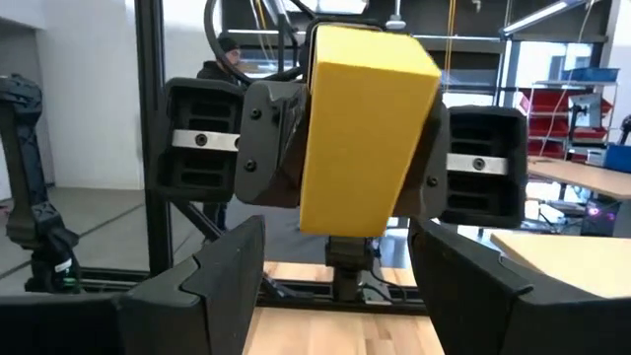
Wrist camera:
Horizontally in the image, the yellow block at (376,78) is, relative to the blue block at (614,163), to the left.
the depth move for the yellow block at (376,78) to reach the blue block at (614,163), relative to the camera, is farther
